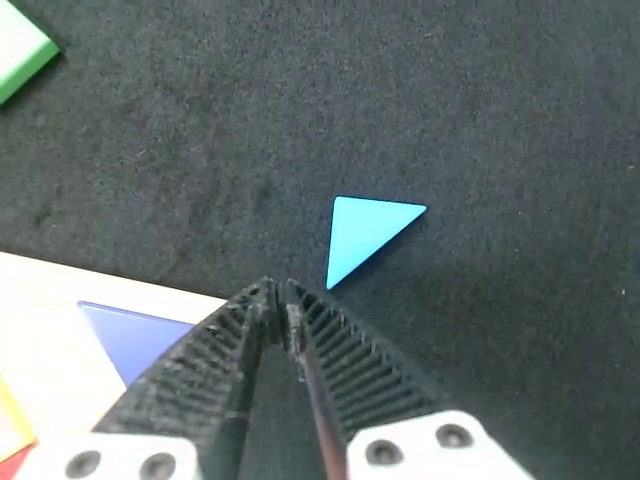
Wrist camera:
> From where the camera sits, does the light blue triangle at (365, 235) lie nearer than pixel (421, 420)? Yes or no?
no
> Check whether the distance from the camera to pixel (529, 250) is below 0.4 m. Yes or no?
yes
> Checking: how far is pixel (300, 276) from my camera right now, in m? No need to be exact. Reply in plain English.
0.17 m.
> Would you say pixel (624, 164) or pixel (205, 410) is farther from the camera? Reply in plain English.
Farther: pixel (624, 164)
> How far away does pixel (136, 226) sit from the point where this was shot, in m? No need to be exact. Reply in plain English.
Estimated at 0.17 m.
